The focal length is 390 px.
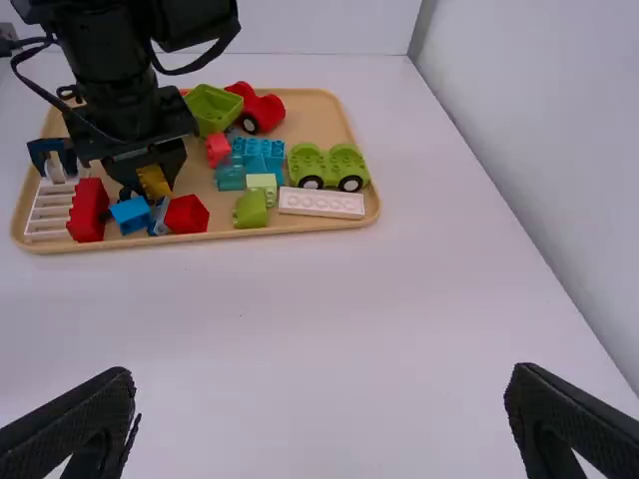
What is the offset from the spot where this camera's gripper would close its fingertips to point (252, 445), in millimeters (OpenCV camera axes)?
(-53, 117, 199)

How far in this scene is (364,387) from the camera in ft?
1.089

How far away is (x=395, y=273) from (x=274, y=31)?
462mm

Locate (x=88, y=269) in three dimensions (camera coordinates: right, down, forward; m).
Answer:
(-0.219, 0.024, 0.367)

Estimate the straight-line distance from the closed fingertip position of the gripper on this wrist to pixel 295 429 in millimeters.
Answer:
238

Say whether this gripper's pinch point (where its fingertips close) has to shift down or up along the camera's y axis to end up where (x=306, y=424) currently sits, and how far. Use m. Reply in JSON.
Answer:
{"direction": "down", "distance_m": 0.108}

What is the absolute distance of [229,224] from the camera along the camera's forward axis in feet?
1.371

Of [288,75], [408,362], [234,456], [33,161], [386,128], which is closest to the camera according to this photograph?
[234,456]

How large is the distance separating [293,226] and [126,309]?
0.178 metres

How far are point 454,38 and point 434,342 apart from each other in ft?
1.648

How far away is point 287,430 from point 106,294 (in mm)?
202

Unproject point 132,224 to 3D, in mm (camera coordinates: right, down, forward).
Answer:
(-187, -20, 386)

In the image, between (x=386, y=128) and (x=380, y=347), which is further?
(x=386, y=128)

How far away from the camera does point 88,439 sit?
7.7 cm

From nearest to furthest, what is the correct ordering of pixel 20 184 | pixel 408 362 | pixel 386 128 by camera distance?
pixel 408 362
pixel 20 184
pixel 386 128

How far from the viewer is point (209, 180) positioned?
1.493ft

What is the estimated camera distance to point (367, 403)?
32.4cm

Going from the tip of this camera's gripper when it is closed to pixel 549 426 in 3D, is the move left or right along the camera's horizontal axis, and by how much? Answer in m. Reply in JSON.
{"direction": "right", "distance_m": 0.046}

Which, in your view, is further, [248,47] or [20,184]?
[248,47]

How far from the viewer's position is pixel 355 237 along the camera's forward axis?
434 mm

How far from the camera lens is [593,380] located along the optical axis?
14.33 inches

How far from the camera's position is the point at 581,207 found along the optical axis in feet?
1.403

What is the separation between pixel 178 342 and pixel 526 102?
1.605 feet

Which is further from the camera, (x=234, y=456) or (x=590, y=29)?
(x=590, y=29)

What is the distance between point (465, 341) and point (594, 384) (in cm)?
12.4

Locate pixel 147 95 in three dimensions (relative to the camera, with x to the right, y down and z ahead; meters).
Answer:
(-0.140, -0.120, 0.314)

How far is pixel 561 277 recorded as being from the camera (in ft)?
1.502
